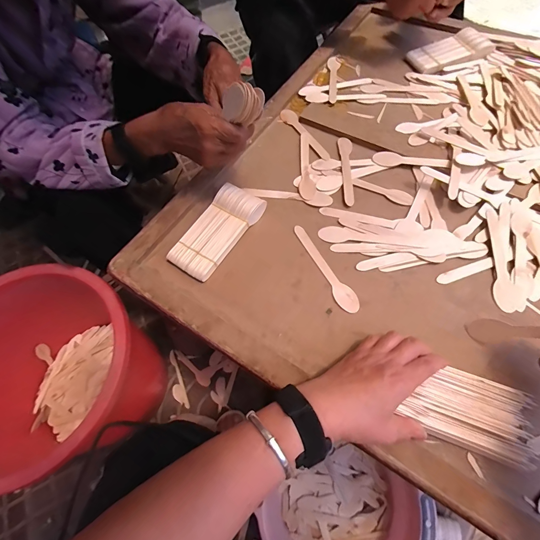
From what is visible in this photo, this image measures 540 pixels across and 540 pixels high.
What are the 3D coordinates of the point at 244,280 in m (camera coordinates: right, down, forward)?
(-0.035, 0.015, 0.430)

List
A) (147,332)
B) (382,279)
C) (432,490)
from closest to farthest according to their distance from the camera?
1. (432,490)
2. (382,279)
3. (147,332)

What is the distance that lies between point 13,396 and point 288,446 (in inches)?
31.57

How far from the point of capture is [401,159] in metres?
0.520

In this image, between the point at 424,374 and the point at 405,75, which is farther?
the point at 405,75

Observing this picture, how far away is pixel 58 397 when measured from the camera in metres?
0.755

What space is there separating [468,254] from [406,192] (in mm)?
135

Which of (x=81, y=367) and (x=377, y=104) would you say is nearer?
(x=377, y=104)

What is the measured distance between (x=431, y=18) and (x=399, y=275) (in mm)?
550

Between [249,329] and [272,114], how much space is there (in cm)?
42.8

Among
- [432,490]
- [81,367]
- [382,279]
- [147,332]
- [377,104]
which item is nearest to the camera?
[432,490]

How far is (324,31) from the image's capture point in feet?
2.379

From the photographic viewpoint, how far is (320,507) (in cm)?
65.7

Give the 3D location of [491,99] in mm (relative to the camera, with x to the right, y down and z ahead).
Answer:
(412, -318, 567)

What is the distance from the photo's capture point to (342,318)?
0.404 meters

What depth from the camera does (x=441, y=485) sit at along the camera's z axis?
310mm

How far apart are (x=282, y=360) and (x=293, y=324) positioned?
5.3cm

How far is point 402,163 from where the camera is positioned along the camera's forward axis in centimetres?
51.5

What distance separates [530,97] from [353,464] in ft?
2.718

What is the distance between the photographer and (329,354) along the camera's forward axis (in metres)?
0.384

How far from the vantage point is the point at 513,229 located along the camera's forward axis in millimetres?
441

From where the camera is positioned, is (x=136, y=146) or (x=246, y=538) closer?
(x=136, y=146)

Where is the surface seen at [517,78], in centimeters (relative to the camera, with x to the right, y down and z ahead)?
(48.3, -37.4, 59.4)
